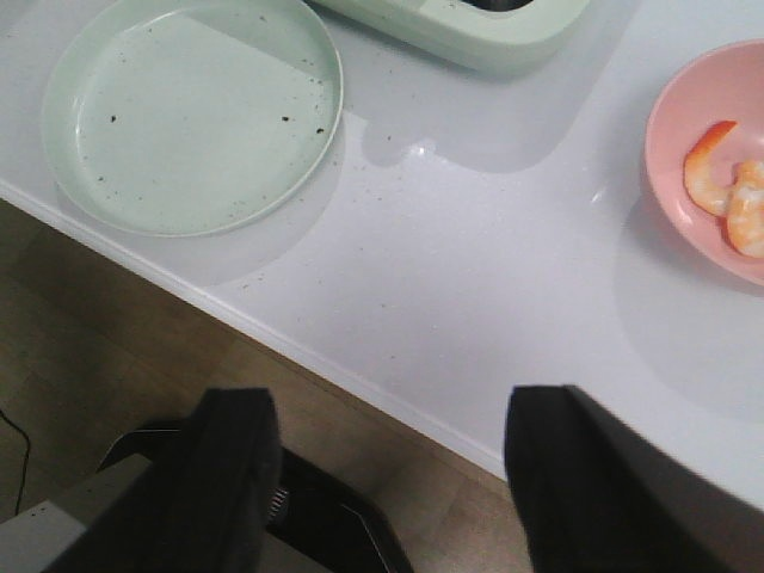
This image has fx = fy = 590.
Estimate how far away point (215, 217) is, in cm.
35.0
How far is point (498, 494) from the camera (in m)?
1.02
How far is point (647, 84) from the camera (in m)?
0.36
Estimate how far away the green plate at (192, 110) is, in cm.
36.3
